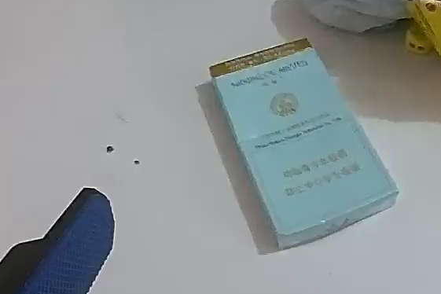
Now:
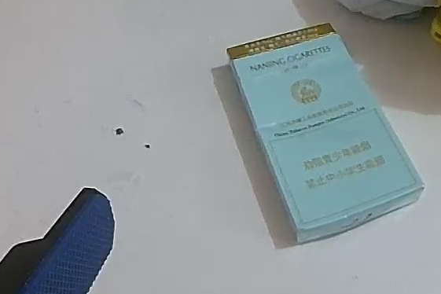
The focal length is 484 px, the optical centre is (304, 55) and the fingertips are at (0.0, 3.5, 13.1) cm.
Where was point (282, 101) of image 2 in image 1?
[262, 115]
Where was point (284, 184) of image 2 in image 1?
[265, 193]
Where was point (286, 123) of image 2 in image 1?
[266, 136]
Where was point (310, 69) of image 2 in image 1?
[287, 83]
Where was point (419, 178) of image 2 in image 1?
[393, 183]
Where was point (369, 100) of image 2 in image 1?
[345, 110]
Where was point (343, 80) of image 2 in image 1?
[319, 93]
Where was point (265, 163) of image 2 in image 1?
[247, 174]
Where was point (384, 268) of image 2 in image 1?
[363, 270]
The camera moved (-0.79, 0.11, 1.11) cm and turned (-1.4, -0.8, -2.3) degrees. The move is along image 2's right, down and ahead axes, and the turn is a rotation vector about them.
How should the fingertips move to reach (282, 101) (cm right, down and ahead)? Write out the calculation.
In image 1: (262, 115)
Lens distortion: small
Without the rotation = (262, 115) rotated by (1.4, 0.8, 2.3) degrees = (267, 101)
Shift in x = 267 - 282 = -15 px
Pixels from centre = 267 - 304 = -37 px
Depth = (focal length * move right - pixels from centre * move ahead) / shift = (484 * (-0.79) - (-37) * 1.11) / (-15) = (-382.36 - (-41.07)) / (-15) = -341.29 / (-15) = 22.8 cm
Right of the camera = (x - centre x) * depth / focal length = (282 - 304) * 22.8 / 484 = -1.0 cm
Down from the camera = (y - centre y) * depth / focal length = (101 - 55) * 22.8 / 484 = 2.2 cm
From the fingertips = (right, down, depth) - fingertips = (-1.0, 2.2, 22.8) - (0.0, 3.5, 13.1) = (-1.0, -1.3, 9.7) cm
Would closing now pinch that exact spot? no
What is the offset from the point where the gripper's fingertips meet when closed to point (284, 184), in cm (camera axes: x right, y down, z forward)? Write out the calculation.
In image 1: (265, 193)
Lens distortion: too large to triangulate
Estimated depth ≈ 19.0 cm
Right of the camera = (x - centre x) * depth / focal length = (284 - 304) * 19.0 / 484 = -0.8 cm
Down from the camera = (y - centre y) * depth / focal length = (184 - 55) * 19.0 / 484 = 5.1 cm
From the fingertips = (right, down, depth) - fingertips = (-0.8, 5.1, 19.0) - (0.0, 3.5, 13.1) = (-0.8, 1.6, 5.9) cm
Would closing now pinch that exact spot? no
